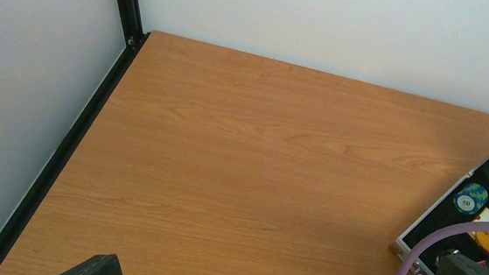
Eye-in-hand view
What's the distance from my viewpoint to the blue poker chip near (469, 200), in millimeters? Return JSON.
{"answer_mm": 554}

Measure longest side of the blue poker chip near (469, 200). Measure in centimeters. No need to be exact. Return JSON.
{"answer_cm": 6}

